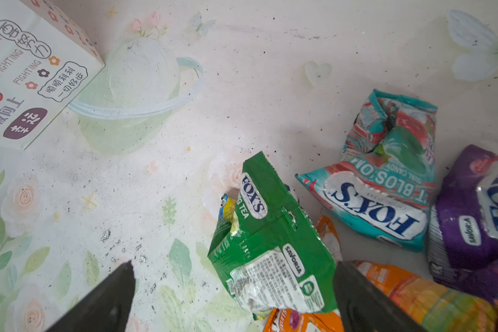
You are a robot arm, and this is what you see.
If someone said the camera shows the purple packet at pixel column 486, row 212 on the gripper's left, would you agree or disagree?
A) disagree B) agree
A)
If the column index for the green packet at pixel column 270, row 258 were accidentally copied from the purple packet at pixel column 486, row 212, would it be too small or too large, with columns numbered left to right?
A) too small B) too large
B)
